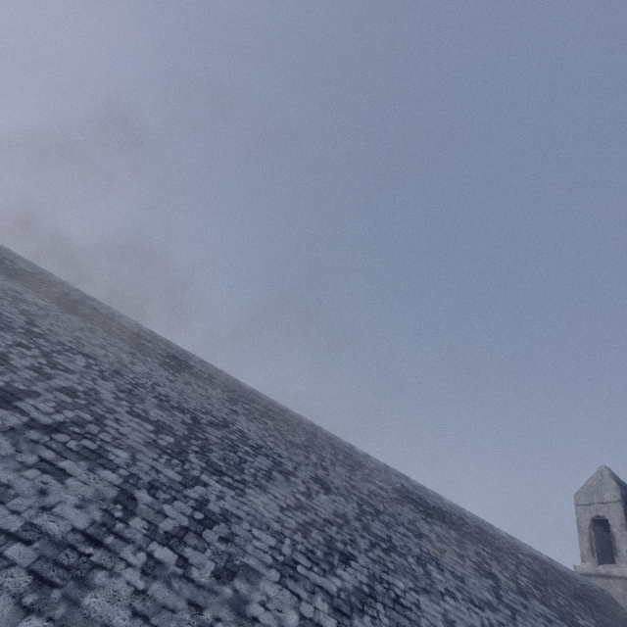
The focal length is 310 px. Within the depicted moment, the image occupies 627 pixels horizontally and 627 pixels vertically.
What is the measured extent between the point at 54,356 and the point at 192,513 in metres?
4.51

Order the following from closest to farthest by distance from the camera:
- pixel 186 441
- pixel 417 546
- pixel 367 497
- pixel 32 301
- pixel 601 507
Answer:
pixel 186 441 < pixel 417 546 < pixel 367 497 < pixel 32 301 < pixel 601 507

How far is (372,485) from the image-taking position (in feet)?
26.6

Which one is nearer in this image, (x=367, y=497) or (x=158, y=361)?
(x=367, y=497)

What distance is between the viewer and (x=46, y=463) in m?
4.03

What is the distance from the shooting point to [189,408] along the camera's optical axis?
7.13 metres

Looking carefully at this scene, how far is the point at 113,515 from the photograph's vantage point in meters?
3.84

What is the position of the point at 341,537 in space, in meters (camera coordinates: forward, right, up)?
(5.57, 0.50, -3.97)

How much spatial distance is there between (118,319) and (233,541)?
7.72 meters

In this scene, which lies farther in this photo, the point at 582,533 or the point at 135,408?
the point at 582,533

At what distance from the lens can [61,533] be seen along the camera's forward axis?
11.1 ft

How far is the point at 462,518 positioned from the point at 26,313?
12.6m

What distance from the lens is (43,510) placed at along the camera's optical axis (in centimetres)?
350

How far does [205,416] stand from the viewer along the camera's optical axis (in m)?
7.11

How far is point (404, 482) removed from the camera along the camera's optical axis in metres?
9.21

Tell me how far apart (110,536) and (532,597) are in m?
8.69

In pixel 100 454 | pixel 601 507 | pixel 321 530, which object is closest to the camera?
pixel 100 454

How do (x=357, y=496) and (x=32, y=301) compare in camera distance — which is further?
(x=32, y=301)

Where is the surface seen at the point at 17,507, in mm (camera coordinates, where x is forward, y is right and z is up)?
(3391, -3205, -2103)

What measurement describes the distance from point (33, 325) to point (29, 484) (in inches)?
191

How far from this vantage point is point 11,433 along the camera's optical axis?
165 inches

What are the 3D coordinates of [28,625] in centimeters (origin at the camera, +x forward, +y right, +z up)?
(264, -239, -262)

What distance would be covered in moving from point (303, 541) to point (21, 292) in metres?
9.36
